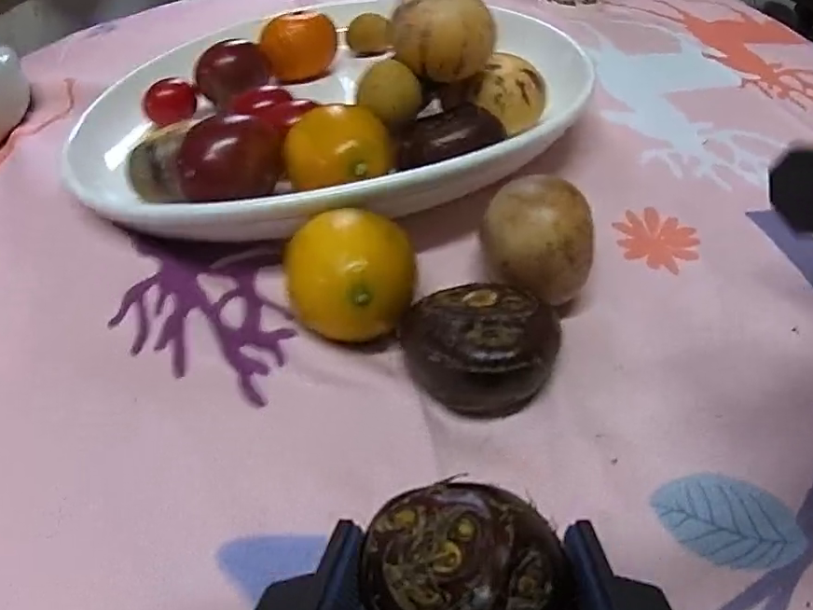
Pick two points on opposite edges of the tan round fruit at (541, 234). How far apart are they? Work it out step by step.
Physical span ≈ 3.6 cm
Endpoints: (487, 206), (593, 262)
Span in pixels = √((593 - 487)² + (262 - 206)²) = 120 px
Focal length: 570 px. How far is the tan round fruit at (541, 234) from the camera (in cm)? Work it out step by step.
Depth = focal length · physical span / span in pixels = 570 · 3.6 / 120 = 17.1 cm
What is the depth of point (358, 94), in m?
0.190
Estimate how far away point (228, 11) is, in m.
0.396
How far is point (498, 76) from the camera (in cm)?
20.6
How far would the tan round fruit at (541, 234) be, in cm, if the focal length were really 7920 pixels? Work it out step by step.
Depth = focal length · physical span / span in pixels = 7920 · 3.6 / 120 = 237.6 cm
